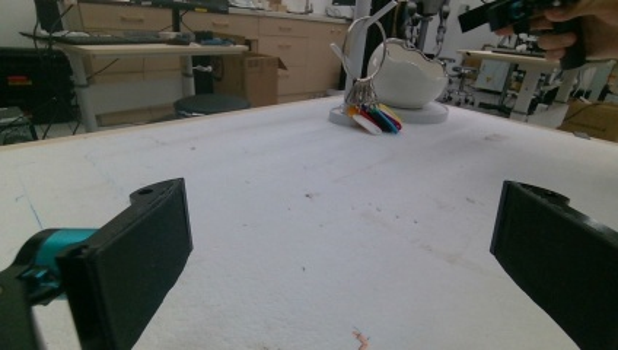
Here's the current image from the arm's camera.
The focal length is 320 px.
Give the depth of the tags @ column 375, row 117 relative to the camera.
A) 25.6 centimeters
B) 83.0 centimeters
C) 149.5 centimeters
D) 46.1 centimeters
D) 46.1 centimeters
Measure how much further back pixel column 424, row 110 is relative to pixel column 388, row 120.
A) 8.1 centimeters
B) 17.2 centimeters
A) 8.1 centimeters
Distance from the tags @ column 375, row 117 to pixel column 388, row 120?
1.9 centimeters
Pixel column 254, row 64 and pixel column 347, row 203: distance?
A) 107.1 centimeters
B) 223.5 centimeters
B) 223.5 centimeters
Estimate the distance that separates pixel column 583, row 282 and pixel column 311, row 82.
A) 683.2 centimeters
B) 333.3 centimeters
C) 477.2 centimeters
B) 333.3 centimeters
